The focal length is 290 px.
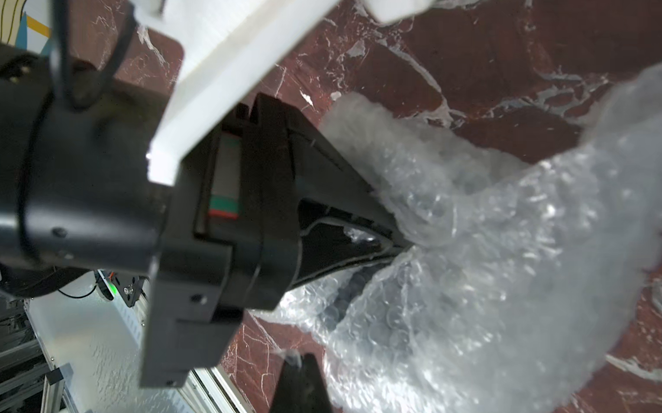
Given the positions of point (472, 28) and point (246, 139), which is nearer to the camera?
point (246, 139)

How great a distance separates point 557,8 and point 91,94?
0.677 feet

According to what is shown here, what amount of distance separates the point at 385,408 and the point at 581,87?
0.171 metres

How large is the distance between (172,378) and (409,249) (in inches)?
3.75

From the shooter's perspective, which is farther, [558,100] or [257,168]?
[558,100]

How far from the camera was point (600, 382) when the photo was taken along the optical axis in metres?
0.174

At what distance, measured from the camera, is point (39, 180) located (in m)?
0.062

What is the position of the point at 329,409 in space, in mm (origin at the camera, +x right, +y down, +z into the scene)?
(-1, 46, 72)

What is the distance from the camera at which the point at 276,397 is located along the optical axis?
7.4cm

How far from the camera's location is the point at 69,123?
6.6cm

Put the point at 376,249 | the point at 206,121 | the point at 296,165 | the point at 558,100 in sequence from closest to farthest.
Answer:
the point at 206,121 < the point at 296,165 < the point at 376,249 < the point at 558,100

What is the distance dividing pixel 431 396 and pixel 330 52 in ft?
0.668

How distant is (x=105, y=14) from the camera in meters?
0.352

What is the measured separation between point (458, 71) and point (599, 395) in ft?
0.596

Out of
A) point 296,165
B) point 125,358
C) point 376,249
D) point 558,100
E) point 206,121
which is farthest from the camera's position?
point 125,358

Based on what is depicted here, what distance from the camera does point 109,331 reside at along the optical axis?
0.469m

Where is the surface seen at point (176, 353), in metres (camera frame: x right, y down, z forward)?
(-0.039, 0.034, 0.070)

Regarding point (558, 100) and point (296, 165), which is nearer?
point (296, 165)

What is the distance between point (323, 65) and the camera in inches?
8.67

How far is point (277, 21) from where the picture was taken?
2.12 inches

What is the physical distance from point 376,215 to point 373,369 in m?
0.063

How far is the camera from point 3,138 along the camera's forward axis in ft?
0.191

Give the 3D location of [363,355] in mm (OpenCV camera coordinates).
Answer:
(13, 60, 130)
